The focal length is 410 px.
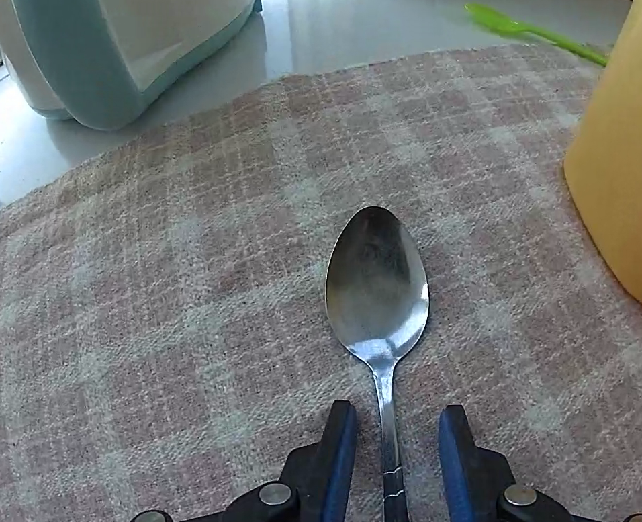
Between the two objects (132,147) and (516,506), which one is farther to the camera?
(132,147)

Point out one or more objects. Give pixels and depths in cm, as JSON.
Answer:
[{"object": "pink checked cloth", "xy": [125, 357], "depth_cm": 13.6}, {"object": "green utensil", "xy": [532, 33], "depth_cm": 22.3}, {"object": "metal spoon", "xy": [375, 283], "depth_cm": 13.7}]

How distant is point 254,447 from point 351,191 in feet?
0.328

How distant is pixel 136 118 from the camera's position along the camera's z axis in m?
0.185

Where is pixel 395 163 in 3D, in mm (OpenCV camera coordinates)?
(30, -41, 167)

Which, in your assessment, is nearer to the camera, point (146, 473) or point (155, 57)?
point (146, 473)

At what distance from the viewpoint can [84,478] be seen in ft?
0.382

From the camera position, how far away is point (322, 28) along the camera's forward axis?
23.0cm

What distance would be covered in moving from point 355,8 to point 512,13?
0.378 feet

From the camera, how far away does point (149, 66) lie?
178mm

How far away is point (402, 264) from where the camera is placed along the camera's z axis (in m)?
0.138

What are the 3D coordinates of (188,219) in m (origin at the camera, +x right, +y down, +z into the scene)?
(-0.054, -0.018, 0.161)

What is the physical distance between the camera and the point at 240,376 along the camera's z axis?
5.14 inches

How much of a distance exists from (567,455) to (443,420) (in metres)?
0.049

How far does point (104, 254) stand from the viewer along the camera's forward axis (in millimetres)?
158

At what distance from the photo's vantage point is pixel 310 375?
12.9 centimetres

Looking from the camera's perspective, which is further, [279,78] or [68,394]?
[279,78]

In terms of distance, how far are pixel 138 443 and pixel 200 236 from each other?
7.9 centimetres
